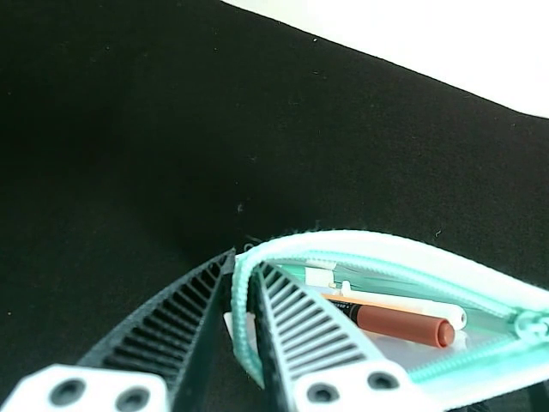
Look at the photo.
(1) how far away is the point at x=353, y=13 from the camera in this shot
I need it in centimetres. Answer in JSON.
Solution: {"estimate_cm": 33.6}
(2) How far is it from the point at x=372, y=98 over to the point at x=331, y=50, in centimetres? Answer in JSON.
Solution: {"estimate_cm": 5.3}
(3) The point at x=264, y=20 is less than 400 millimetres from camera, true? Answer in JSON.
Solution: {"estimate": true}
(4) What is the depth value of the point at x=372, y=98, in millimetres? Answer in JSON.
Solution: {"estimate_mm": 330}
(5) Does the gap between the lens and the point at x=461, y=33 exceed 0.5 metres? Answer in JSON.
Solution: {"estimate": false}
